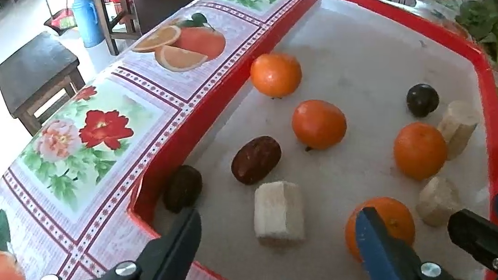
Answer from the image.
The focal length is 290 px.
The red-rimmed tray seen at (496, 115) doesn't move, so does the pale block seen at (280, 213) have to travel farther from the camera or closer to the camera to get to it?
Answer: Farther.
left or right: which way does the brown date go to reach the red-rimmed tray seen at (496, 115)?
Answer: Right.
The red-rimmed tray seen at (496, 115) is the goal: which vertical direction on screen gets the pale block seen at (280, 213) there?
Answer: Up.
Which horizontal direction does the darker fruit seen at (183, 189) take toward the pale block seen at (280, 213) in this image, right or left?
Answer: Right.
Relative to the photo, should the pale block seen at (280, 213) be pushed down or up so it arrives at the brown date?
Answer: Up.
Picture-wise, does getting the darker fruit seen at (183, 189) to the red-rimmed tray seen at (496, 115) require moving it down or up?
Answer: Up.
Hey, quick question: would the pale block seen at (280, 213) be narrow enough for the gripper if the fingers open to 1.1cm?
Answer: No.
